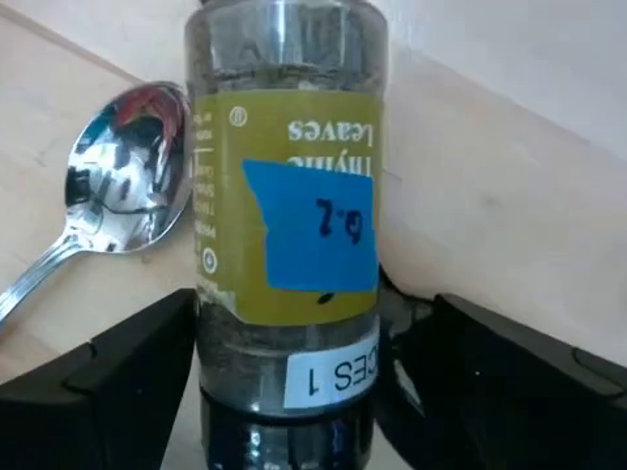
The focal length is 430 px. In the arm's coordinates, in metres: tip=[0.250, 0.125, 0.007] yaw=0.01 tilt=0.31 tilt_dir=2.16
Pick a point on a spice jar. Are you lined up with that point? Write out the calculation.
Spice jar: pixel (286, 208)
Where the gripper would land: (317, 309)
Gap right in the image ≈ -0.004 m
Gap up in the image ≈ 0.027 m
Image right, in the arm's axes = (cos(yaw), sin(yaw)) = (cos(0.01), sin(0.01)) = (1.000, 0.010)
Image up, in the arm's axes = (-sin(yaw), cos(yaw)) = (-0.010, 1.000)
Move = gap right * image right + gap up * image up = -0.004 * (1.000, 0.010) + 0.027 * (-0.010, 1.000) = (-0.004, 0.027) m
New position = tip + move = (0.250, 0.125) + (-0.004, 0.027) = (0.246, 0.152) m
Length of the move = sqrt((-0.004)^2 + 0.027^2) = 0.027 m
Lined up (within 0.02 m)? 0.027 >= 0.02, so no
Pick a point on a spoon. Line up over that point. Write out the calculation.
Spoon: pixel (126, 170)
Where the gripper would land: (317, 309)
Gap right in the image ≈ -0.051 m
Gap up in the image ≈ 0.036 m
Image right, in the arm's axes = (cos(yaw), sin(yaw)) = (cos(0.01), sin(0.01)) = (1.000, 0.010)
Image up, in the arm's axes = (-sin(yaw), cos(yaw)) = (-0.010, 1.000)
Move = gap right * image right + gap up * image up = -0.051 * (1.000, 0.010) + 0.036 * (-0.010, 1.000) = (-0.051, 0.035) m
New position = tip + move = (0.250, 0.125) + (-0.051, 0.035) = (0.199, 0.160) m
Length of the move = sqrt((-0.051)^2 + 0.035^2) = 0.062 m
Lined up before moving (within 0.02 m)? 0.062 >= 0.02, so no
